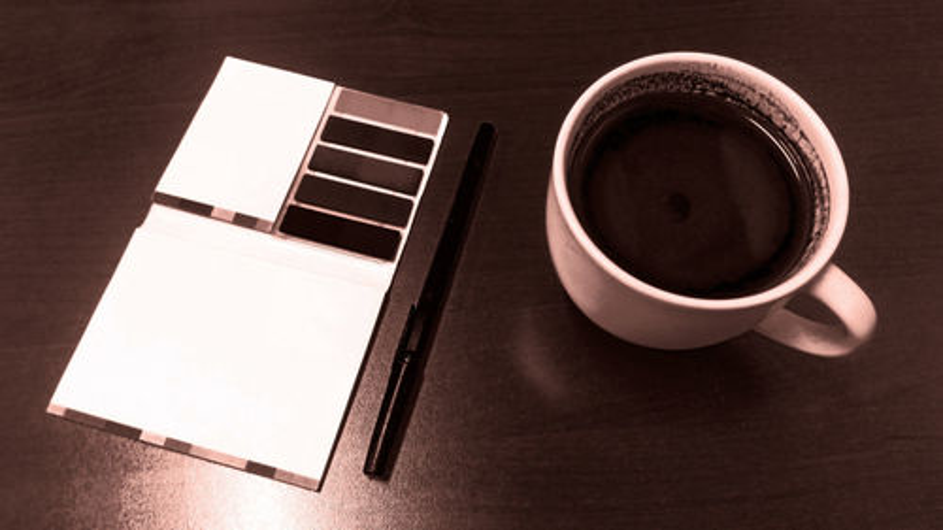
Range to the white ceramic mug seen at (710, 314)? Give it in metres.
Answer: Around 0.269 m.
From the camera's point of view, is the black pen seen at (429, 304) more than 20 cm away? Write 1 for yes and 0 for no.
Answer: 1
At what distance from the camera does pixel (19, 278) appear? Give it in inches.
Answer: The camera is 13.6 in from pixel (19, 278).
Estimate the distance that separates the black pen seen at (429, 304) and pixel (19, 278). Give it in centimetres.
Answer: Looks like 14.9 cm.
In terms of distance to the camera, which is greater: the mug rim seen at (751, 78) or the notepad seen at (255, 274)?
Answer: Farther: the notepad
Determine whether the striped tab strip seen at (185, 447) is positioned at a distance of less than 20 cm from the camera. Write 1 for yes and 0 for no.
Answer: 0
